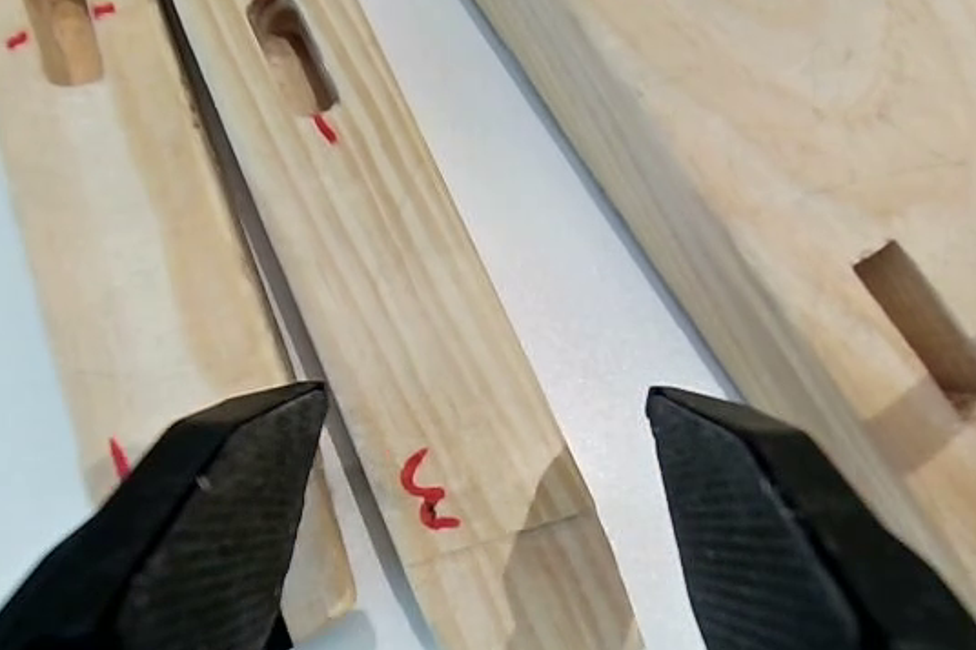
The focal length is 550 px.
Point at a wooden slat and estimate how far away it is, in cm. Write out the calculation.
Location: (518, 587)
Opposite edges: (309, 327), (478, 258)
Apparent size = √((478 - 309)² + (327 - 258)²) = 183 px
Physical size ≈ 3.6 cm
Depth = focal length · physical size / apparent size = 550 · 3.6 / 183 = 10.8 cm
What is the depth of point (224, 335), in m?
0.105
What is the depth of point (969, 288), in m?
0.112
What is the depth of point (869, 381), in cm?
10.7
